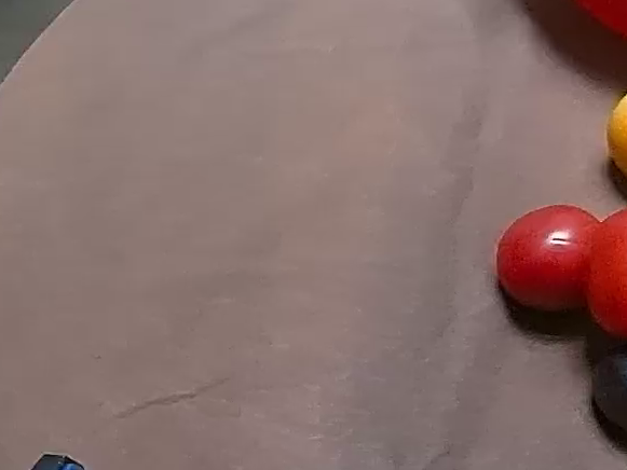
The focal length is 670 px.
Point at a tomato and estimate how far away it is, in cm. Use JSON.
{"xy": [539, 258], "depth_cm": 16.6}
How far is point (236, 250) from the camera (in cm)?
21.3
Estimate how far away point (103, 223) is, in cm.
22.9
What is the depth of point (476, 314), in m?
0.19
